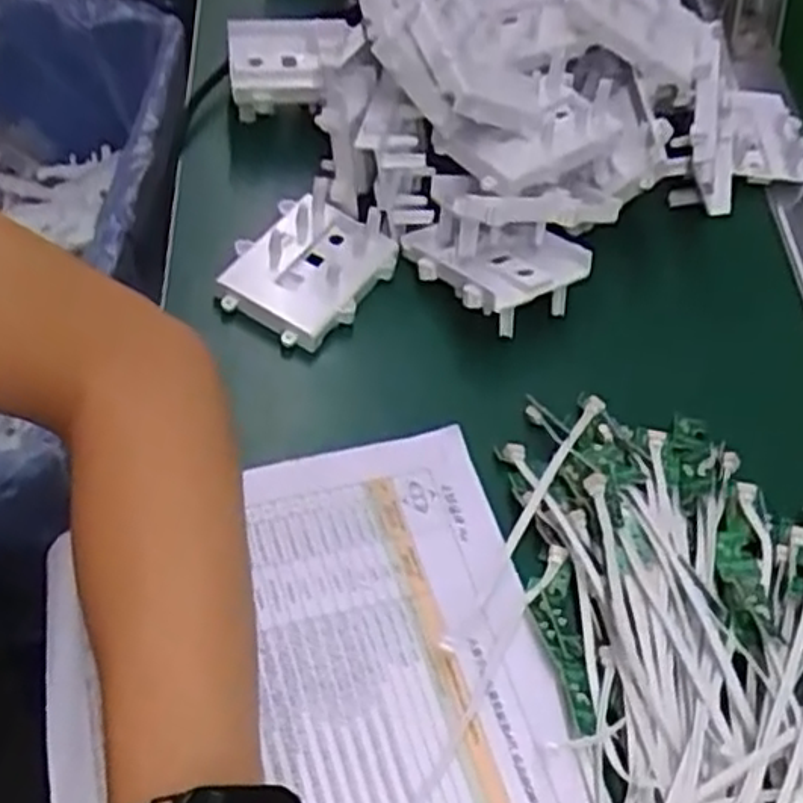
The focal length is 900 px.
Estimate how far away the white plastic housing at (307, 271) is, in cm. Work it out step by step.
Endpoints: (372, 208), (267, 328)
Actual size ≈ 8.3 cm
Size in pixels = √((372 − 267)² + (328 − 208)²) = 159 px
Depth = focal length × actual size / size in pixels = 900 × 8.3 / 159 = 47.0 cm
